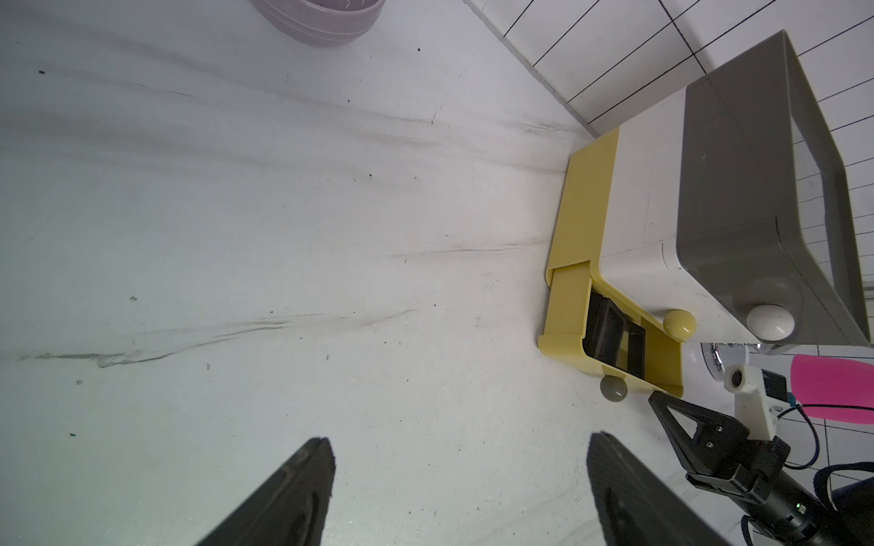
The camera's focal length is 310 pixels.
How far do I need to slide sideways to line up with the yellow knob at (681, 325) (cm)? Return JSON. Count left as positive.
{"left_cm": -23.2}
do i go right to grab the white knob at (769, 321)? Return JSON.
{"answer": true}
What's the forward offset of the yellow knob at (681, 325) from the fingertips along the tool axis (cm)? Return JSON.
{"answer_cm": 19.2}
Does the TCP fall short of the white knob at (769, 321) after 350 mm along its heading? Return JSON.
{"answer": false}
